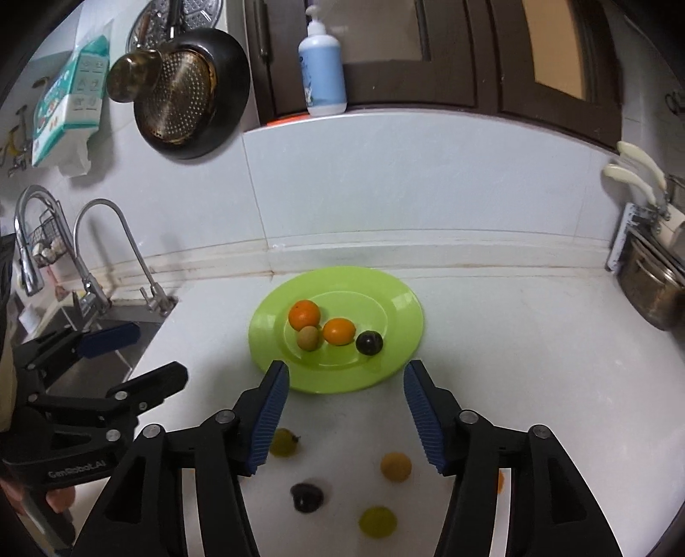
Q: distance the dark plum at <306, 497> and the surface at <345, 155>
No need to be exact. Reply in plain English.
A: Around 401 millimetres, point to point.
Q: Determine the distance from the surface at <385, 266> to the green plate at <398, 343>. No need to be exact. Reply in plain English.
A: Roughly 176 millimetres in a straight line.
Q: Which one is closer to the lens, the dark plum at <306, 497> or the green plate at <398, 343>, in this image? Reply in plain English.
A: Should be the dark plum.
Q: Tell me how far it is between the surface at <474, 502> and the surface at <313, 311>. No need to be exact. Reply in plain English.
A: Around 287 millimetres.
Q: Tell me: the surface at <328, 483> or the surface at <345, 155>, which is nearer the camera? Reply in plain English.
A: The closer one is the surface at <328, 483>.
